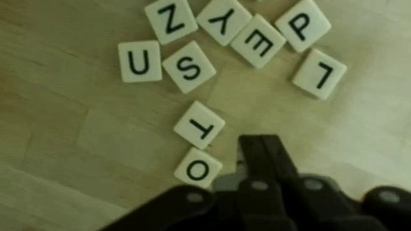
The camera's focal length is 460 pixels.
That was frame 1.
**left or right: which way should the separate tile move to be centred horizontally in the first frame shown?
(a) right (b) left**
b

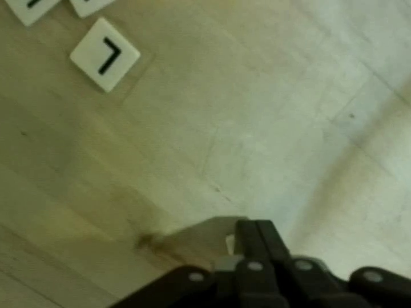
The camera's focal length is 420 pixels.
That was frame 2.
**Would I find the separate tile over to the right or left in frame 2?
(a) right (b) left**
b

